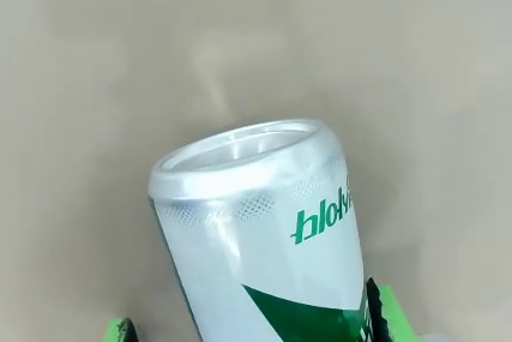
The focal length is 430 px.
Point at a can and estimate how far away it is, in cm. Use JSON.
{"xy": [253, 202], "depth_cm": 9.4}
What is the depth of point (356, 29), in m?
0.127
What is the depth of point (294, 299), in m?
0.101
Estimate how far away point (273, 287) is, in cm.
10.0
